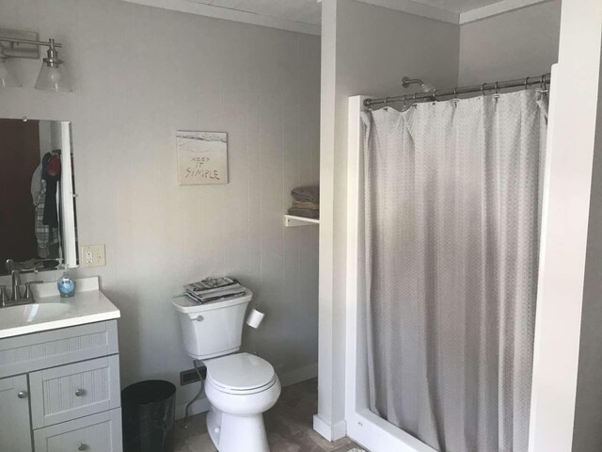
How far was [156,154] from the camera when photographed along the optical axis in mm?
2773

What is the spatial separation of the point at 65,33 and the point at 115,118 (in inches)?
17.6

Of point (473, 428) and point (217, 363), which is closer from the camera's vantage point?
point (473, 428)

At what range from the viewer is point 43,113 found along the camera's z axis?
246cm

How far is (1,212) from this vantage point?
7.93 feet

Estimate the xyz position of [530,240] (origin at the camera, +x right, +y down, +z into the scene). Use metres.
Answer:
(0.86, 0.05, 1.90)

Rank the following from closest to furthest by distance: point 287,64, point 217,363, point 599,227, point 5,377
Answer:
point 599,227 → point 5,377 → point 217,363 → point 287,64

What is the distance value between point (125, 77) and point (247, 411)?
179 cm

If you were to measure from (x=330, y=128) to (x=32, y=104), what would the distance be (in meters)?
1.43

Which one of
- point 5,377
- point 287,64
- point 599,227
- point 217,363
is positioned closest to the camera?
point 599,227

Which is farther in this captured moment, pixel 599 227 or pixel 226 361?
pixel 226 361

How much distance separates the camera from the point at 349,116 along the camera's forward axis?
102 inches

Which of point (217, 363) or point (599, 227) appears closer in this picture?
point (599, 227)

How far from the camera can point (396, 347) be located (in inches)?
99.3

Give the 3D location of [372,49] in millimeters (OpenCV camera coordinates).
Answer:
(369, -915, 2658)

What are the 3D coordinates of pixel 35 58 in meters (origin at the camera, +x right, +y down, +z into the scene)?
(-1.25, -0.78, 2.40)

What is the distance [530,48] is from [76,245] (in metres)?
2.59

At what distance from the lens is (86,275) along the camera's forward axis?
8.63 feet

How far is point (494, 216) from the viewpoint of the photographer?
6.66 ft

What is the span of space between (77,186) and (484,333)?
204 centimetres

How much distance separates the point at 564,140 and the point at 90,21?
2.20 meters

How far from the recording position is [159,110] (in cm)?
276

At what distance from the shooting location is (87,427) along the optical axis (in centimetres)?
226
